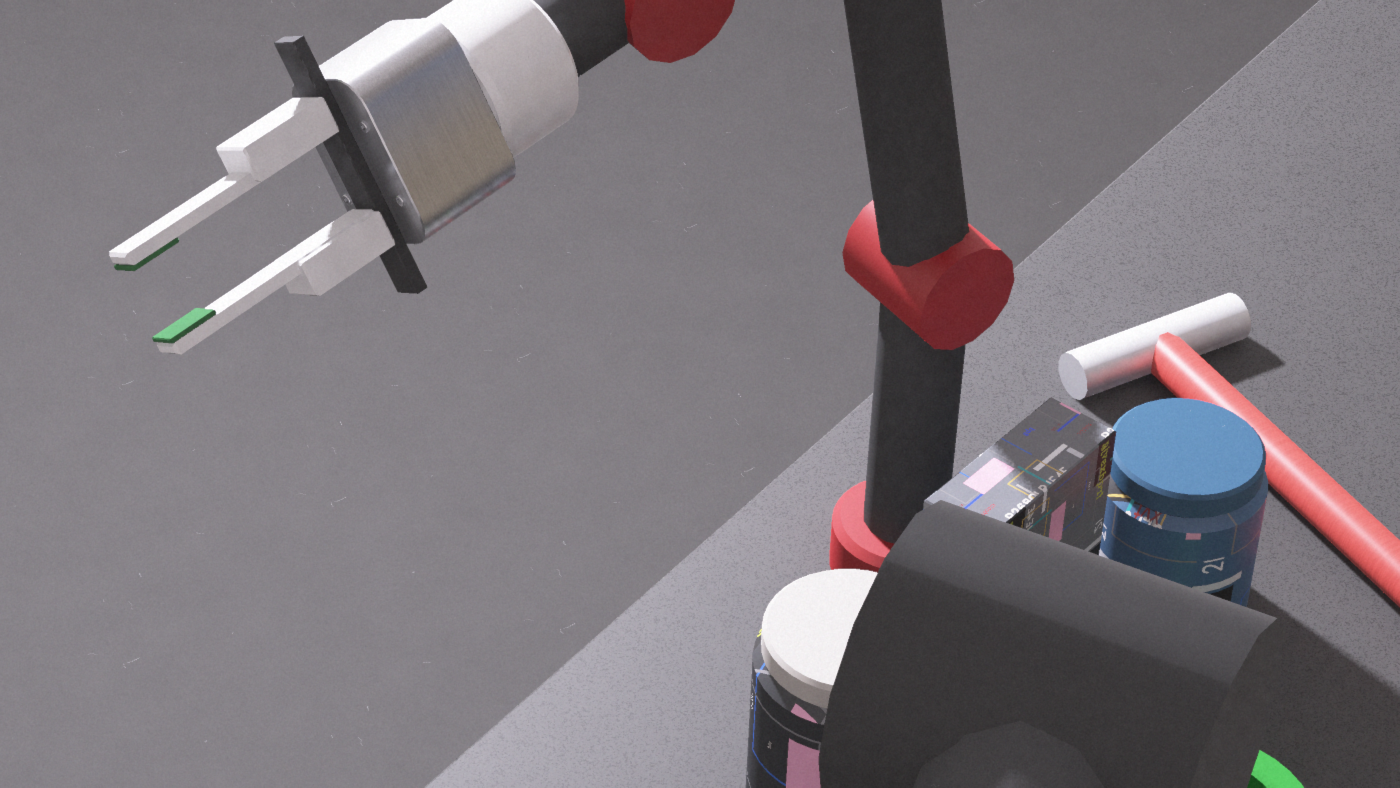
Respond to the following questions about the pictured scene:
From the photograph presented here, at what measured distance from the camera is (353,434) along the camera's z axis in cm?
296.1

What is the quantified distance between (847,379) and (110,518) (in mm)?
673

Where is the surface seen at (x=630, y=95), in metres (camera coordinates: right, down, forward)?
(-0.070, -0.301, 3.378)

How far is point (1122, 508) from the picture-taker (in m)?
1.615

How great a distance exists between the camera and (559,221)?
3.211 m

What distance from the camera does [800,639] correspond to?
1.487 meters

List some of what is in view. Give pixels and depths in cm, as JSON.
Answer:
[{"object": "hammer", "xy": [1195, 378], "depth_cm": 178.7}]

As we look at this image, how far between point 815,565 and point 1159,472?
0.194 meters

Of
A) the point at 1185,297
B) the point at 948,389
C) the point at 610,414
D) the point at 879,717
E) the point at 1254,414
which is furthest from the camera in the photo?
the point at 610,414

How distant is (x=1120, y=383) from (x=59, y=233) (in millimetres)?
1609

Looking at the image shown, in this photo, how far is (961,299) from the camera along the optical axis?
1.555m

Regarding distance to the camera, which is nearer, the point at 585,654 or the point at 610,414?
the point at 585,654

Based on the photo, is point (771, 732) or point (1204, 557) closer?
point (771, 732)

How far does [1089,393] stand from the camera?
70.75 inches

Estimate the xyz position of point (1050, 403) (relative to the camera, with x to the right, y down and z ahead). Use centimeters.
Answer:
(16.2, 0.4, 154.7)

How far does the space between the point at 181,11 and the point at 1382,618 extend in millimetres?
2060

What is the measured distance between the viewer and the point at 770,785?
152.0 cm

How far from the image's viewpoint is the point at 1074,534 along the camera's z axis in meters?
1.549
